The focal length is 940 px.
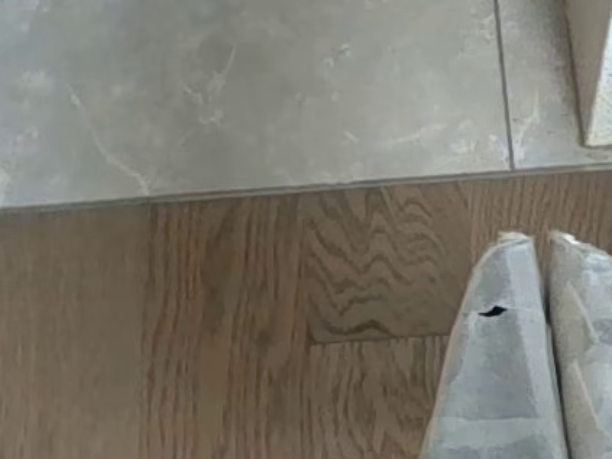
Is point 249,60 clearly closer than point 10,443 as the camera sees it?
No

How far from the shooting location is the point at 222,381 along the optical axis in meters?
0.734

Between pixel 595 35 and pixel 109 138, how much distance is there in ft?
1.352

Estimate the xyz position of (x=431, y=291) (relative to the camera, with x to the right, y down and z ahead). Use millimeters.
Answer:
(100, 50, 736)

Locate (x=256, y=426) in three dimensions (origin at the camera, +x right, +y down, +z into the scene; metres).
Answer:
(-0.036, 0.150, 0.715)

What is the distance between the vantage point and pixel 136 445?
2.375ft

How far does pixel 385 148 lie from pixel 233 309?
0.600ft

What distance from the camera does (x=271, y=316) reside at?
0.750 metres

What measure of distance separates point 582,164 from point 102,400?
0.423 m

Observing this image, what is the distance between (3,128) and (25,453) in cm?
28.4

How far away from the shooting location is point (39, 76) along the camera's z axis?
87.6cm

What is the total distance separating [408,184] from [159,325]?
228 mm

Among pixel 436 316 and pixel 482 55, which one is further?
pixel 482 55

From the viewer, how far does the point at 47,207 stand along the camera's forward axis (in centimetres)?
82.0

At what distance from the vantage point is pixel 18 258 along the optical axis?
80.5 centimetres

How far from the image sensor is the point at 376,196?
777 millimetres

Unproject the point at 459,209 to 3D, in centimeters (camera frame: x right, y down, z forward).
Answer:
(12.5, -1.6, 76.1)

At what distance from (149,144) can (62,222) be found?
0.096 meters

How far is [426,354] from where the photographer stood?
713mm

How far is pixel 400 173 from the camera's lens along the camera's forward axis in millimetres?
782

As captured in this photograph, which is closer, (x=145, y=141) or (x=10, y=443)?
(x=10, y=443)
